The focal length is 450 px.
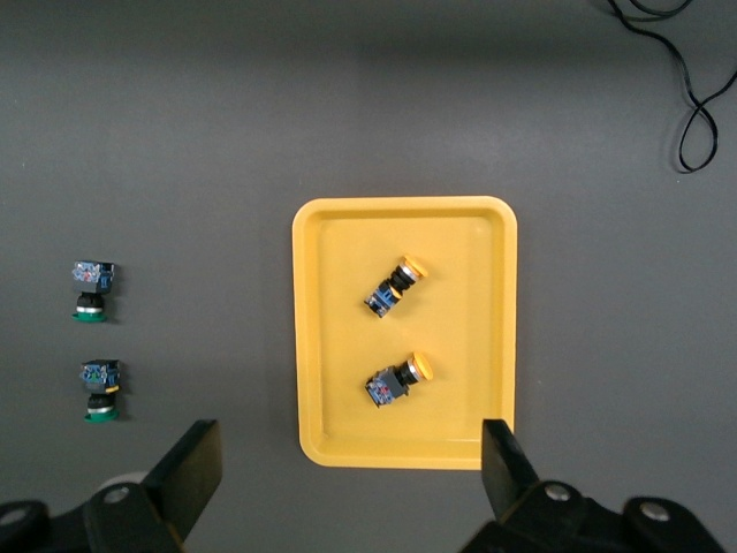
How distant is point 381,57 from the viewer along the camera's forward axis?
0.54 m

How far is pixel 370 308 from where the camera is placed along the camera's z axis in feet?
1.86

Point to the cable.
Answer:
(698,107)

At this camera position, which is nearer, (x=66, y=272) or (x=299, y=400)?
(x=299, y=400)

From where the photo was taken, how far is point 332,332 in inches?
22.58

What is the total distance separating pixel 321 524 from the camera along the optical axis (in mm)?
603

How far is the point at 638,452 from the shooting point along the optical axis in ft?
1.83

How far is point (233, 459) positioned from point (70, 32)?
59.5 centimetres

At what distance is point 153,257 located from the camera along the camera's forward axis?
1.920 ft

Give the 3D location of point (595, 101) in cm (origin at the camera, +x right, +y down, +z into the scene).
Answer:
(26.6, -20.9, 52.4)

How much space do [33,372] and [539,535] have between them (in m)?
0.73

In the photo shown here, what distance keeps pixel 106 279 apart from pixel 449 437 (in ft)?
1.62

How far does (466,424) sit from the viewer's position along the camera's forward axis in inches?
22.52

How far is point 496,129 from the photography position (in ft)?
1.76

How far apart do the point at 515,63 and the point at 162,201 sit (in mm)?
471

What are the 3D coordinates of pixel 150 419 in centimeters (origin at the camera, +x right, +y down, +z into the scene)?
(-30.4, 19.5, 60.8)

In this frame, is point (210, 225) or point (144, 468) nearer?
point (210, 225)

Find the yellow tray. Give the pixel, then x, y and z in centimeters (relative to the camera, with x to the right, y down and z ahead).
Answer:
(302,346), at (-8.5, 8.3, 54.8)

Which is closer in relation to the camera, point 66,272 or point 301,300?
point 301,300
